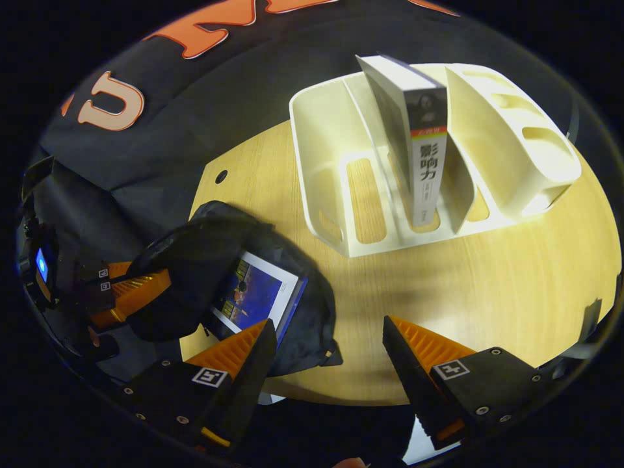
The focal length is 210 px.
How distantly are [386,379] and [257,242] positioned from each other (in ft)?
1.081

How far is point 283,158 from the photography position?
479 mm

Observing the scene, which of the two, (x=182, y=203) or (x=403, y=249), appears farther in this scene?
(x=182, y=203)

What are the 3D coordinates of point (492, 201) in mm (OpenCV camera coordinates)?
(265, -57, 218)

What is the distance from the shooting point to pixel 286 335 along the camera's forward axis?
0.899ft

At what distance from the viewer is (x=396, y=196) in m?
0.305

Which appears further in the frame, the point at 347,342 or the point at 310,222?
the point at 347,342

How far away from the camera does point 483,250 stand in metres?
0.209

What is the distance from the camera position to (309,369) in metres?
0.266

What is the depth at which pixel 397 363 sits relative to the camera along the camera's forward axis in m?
0.097

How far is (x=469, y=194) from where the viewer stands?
15.6cm

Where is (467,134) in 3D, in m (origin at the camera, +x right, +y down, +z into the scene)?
(0.270, -0.204, 0.249)

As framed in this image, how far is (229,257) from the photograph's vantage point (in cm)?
32.6

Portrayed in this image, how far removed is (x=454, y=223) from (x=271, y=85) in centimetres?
52.8

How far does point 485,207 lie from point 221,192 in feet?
2.061

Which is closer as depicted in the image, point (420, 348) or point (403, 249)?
point (420, 348)

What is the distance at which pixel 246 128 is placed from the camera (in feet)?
1.774

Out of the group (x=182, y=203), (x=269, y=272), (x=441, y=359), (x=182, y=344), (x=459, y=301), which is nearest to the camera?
(x=441, y=359)

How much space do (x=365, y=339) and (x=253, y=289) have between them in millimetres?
198

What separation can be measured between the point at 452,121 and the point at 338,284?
374 millimetres

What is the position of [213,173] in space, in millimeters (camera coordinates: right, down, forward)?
(-345, -239, 645)

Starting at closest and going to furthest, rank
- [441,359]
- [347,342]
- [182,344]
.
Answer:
[441,359], [347,342], [182,344]

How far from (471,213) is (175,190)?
83.8 cm
